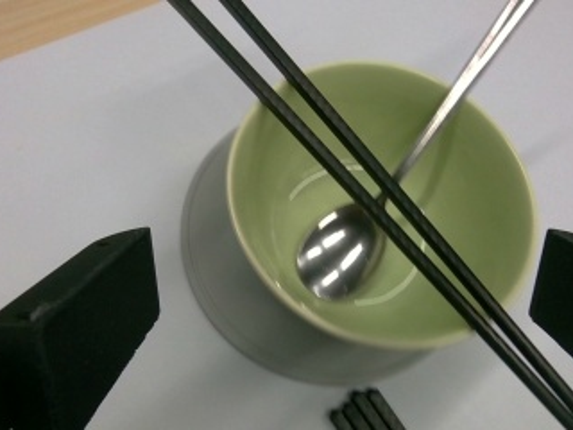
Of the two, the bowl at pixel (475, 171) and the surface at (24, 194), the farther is the surface at (24, 194).
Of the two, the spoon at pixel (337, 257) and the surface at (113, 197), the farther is the surface at (113, 197).
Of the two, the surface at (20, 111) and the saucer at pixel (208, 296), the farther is the surface at (20, 111).
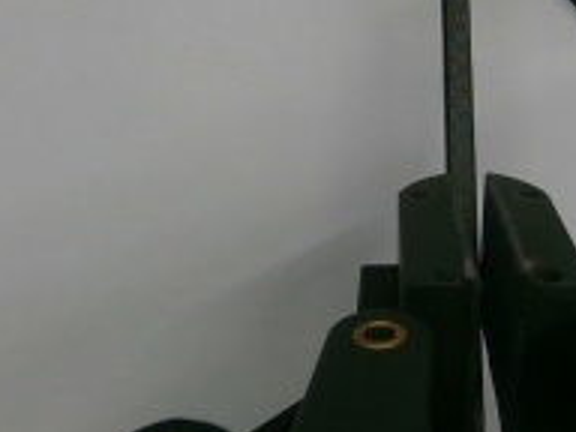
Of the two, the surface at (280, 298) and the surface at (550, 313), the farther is the surface at (280, 298).
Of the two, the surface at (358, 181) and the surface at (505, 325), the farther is the surface at (358, 181).
